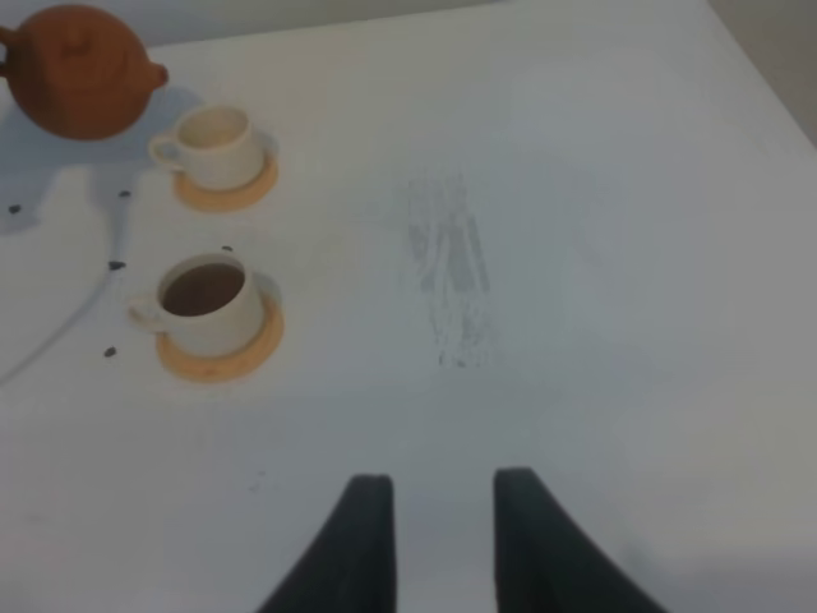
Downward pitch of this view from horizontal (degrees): 48
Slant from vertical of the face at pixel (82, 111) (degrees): 5
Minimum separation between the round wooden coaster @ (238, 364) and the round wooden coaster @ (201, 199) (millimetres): 94
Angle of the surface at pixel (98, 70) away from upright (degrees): 33
